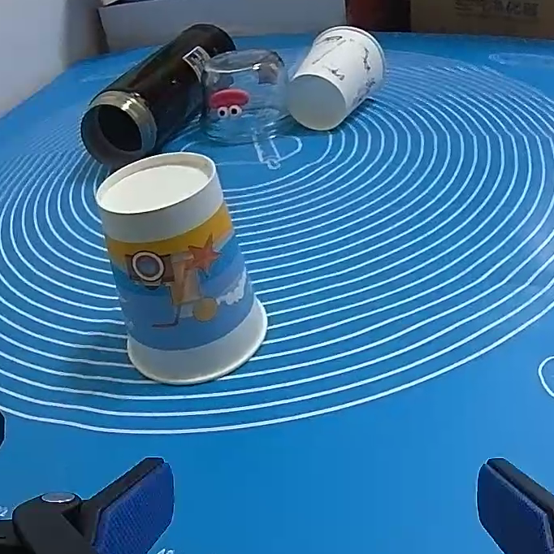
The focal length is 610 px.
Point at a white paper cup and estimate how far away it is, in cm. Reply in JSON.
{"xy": [195, 318], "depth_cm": 24.7}
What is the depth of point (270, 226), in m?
0.357
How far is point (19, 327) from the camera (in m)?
0.304
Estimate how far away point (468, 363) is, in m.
0.263
